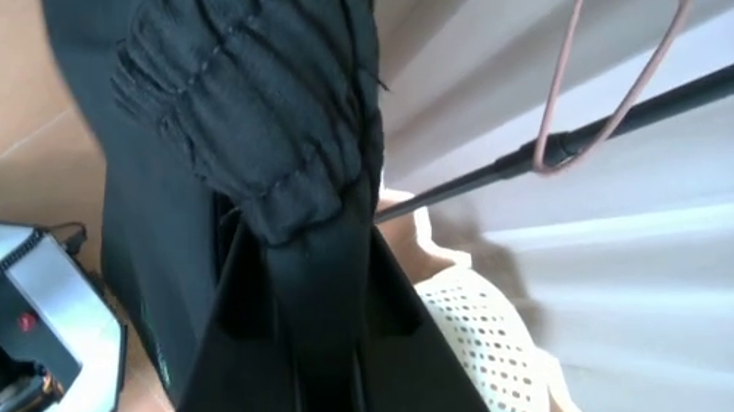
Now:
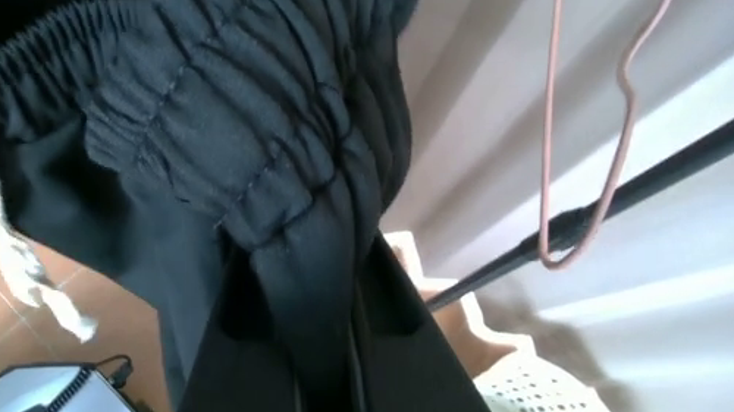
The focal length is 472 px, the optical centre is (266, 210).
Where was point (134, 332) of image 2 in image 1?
[89, 201]
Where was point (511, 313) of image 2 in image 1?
[458, 231]
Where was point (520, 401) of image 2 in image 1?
[448, 309]
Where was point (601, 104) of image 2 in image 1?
[605, 33]
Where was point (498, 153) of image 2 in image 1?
[488, 70]
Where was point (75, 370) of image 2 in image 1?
[28, 231]
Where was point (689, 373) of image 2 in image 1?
[602, 302]
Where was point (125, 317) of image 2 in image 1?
[82, 185]
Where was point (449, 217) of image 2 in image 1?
[423, 130]
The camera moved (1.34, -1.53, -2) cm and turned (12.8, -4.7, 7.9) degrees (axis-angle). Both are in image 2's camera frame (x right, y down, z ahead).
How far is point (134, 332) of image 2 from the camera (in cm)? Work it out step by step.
In image 1: (89, 201)
Lens distortion: small
With the camera's turn undone = (89, 201) rotated by (-12.8, 4.7, -7.9) degrees = (136, 328)
Disparity in y = 328 − 332 = -4 px, too small to triangulate
Estimated depth ≈ 121.0 cm
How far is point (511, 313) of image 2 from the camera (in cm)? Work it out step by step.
In image 1: (458, 231)
Lens distortion: small
With the camera's turn undone = (458, 231) rotated by (-12.8, 4.7, -7.9) degrees = (520, 310)
Disparity in x = 520 − 511 = 9 px, too small to triangulate
Estimated depth ≈ 120.1 cm
